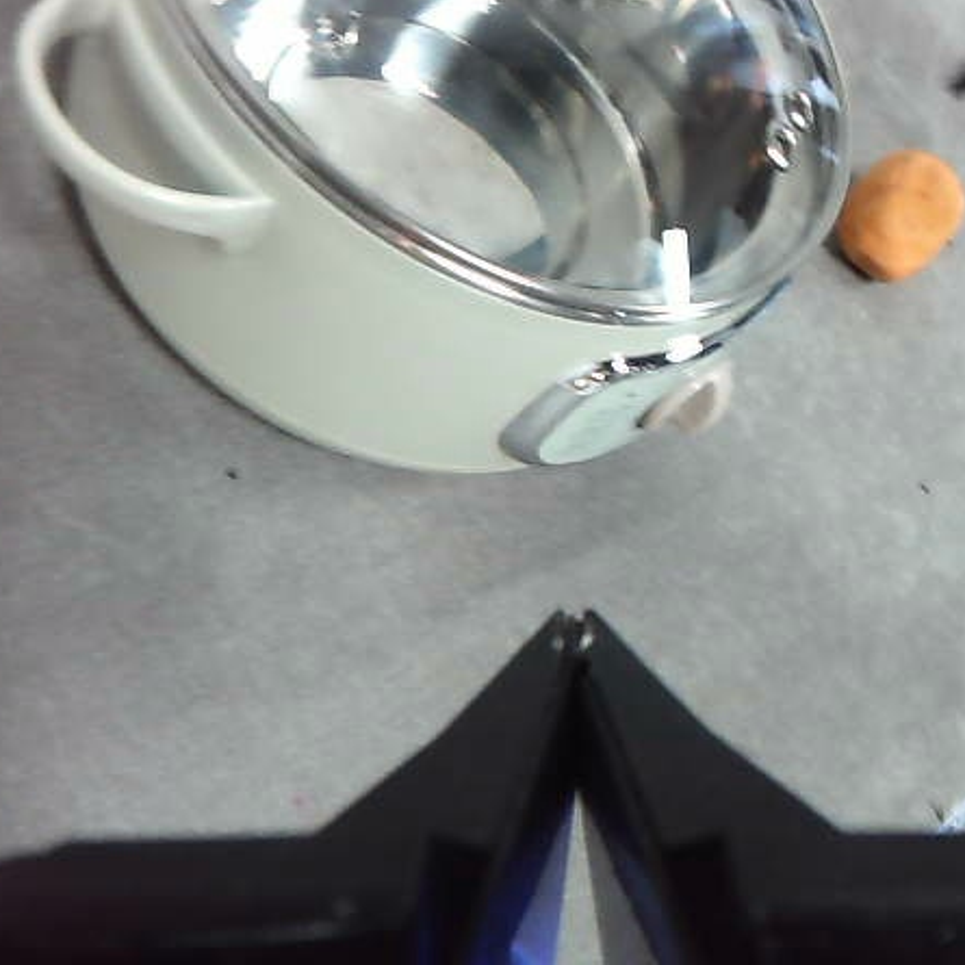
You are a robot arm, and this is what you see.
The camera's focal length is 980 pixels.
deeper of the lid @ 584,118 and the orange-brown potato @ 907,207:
orange-brown potato
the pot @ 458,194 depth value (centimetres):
43
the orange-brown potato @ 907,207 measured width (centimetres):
7
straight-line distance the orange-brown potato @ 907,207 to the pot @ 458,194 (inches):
10
